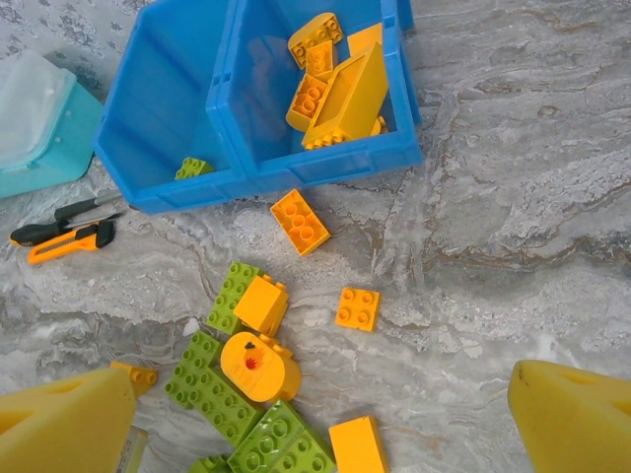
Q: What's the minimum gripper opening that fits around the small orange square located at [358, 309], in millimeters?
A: 32 millimeters
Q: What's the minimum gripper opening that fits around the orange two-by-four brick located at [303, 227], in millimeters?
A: 31 millimeters
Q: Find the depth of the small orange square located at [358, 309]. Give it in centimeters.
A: 30.8 centimeters
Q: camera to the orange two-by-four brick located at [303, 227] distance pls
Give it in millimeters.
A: 347 millimeters
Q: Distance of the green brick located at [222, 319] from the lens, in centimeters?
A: 34.1 centimeters
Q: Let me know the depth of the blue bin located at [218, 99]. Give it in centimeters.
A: 32.2 centimeters
